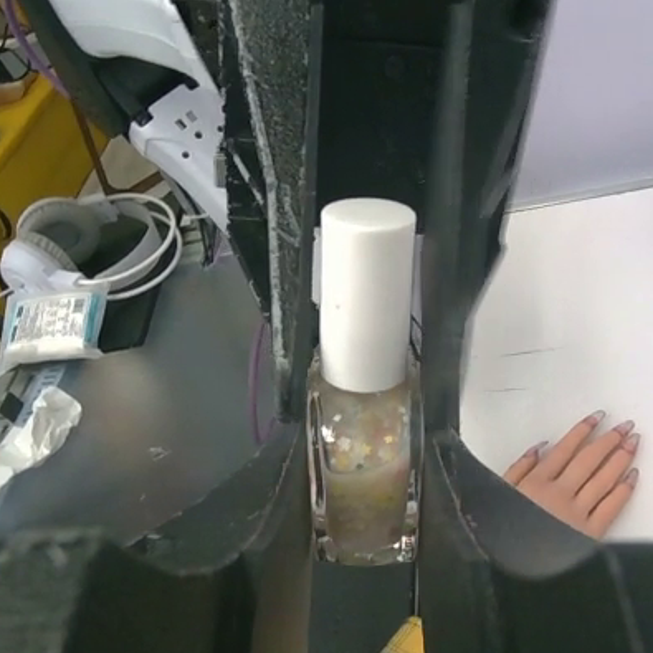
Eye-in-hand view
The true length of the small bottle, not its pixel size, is 2.5 in.
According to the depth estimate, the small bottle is 4.4 in from the camera.
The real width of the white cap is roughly 0.6 in.
